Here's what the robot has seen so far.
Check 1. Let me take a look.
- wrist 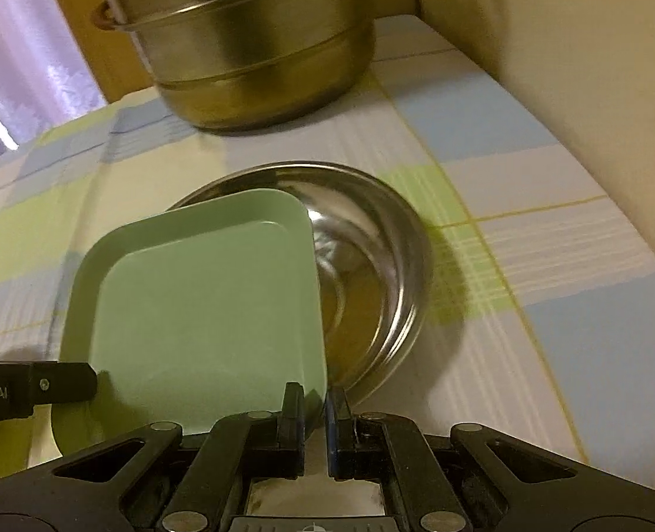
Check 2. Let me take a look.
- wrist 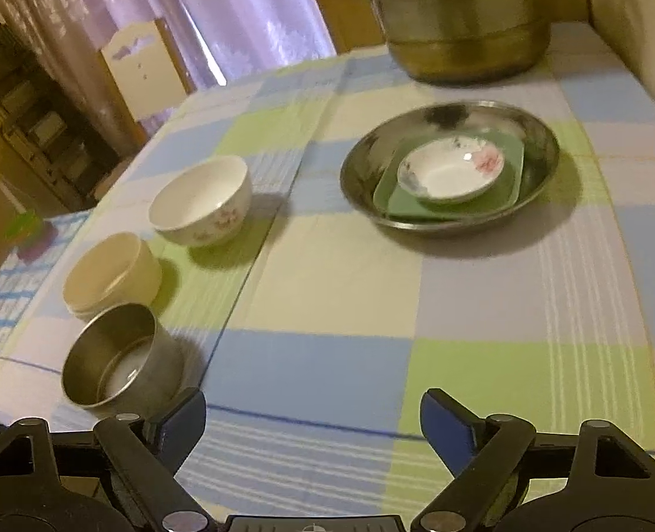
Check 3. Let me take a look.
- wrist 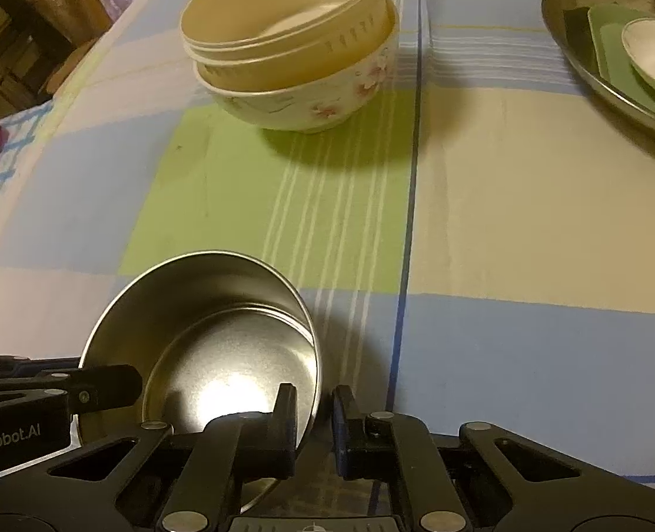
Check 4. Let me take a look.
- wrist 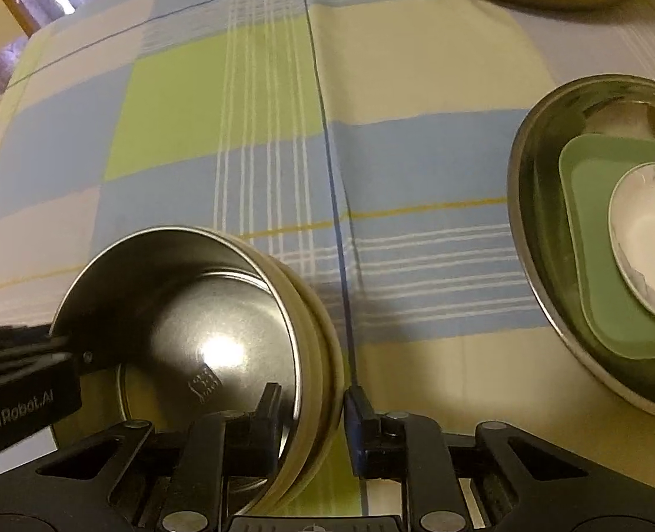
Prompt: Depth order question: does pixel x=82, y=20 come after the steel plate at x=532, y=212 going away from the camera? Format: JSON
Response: {"estimate": true}

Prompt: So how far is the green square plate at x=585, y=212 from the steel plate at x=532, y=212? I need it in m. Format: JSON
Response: {"estimate_m": 0.050}

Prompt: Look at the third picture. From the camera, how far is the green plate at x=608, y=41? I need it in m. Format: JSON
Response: {"estimate_m": 0.247}

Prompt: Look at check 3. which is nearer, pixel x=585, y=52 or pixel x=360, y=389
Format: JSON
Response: {"estimate": "pixel x=360, y=389"}

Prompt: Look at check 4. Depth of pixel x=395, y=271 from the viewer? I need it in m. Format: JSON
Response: {"estimate_m": 0.241}

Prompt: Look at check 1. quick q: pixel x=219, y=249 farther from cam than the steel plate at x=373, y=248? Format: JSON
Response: {"estimate": false}

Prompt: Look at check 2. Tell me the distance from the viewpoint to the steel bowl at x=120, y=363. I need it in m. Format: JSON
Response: {"estimate_m": 0.400}

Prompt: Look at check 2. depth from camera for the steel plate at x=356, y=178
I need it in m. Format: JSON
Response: {"estimate_m": 0.437}

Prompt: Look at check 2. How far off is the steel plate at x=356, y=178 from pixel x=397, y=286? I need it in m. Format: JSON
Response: {"estimate_m": 0.136}

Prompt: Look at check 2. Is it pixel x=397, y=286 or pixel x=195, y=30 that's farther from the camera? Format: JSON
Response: {"estimate": "pixel x=195, y=30"}

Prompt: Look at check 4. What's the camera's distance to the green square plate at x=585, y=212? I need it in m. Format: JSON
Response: {"estimate_m": 0.225}

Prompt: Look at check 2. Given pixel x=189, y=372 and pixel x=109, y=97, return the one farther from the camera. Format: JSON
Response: {"estimate": "pixel x=109, y=97"}

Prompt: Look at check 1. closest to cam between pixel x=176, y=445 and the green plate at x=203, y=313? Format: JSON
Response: {"estimate": "pixel x=176, y=445"}

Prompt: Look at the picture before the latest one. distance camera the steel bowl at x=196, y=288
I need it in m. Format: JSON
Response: {"estimate_m": 0.184}

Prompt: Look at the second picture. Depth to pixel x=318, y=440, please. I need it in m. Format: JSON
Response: {"estimate_m": 0.283}

